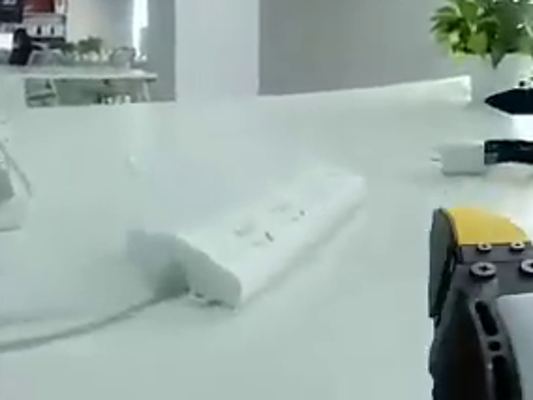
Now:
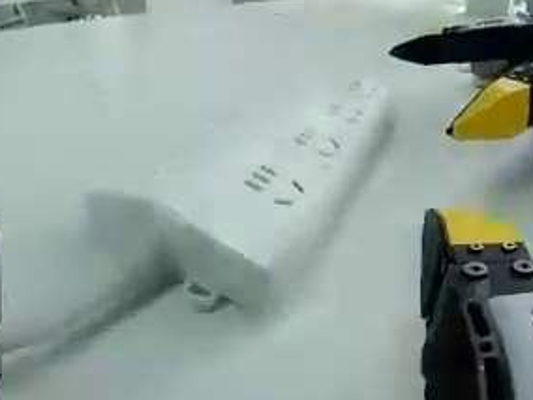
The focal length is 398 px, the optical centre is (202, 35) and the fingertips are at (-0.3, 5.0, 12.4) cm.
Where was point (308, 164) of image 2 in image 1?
[280, 224]
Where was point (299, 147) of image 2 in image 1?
[278, 212]
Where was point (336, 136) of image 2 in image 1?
[306, 208]
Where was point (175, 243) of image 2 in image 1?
[187, 263]
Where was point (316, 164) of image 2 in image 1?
[286, 224]
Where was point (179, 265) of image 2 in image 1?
[186, 278]
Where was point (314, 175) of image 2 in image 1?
[283, 230]
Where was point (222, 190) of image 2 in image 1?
[219, 234]
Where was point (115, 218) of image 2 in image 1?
[146, 249]
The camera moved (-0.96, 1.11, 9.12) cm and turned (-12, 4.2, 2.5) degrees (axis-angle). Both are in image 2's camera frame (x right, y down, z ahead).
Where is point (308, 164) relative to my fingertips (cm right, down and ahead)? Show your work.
In image 1: (280, 224)
Lens distortion: too large to triangulate
Depth by eye ≈ 16.3 cm
Right of the camera ≈ 4.6 cm
Down from the camera ≈ 5.6 cm
Offset = (right, down, depth) − fingertips = (4.6, 5.6, 16.3) − (-0.3, 5.0, 12.4) = (4.9, 0.6, 3.9) cm
Would closing now pinch that exact spot? no
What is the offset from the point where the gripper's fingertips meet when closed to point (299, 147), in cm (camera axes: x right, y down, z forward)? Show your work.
In image 1: (278, 212)
Lens distortion: too large to triangulate
Depth by eye ≈ 17.3 cm
Right of the camera ≈ 4.4 cm
Down from the camera ≈ 5.1 cm
Offset = (right, down, depth) − fingertips = (4.4, 5.1, 17.3) − (-0.3, 5.0, 12.4) = (4.7, 0.1, 4.9) cm
Would closing now pinch that exact spot? no
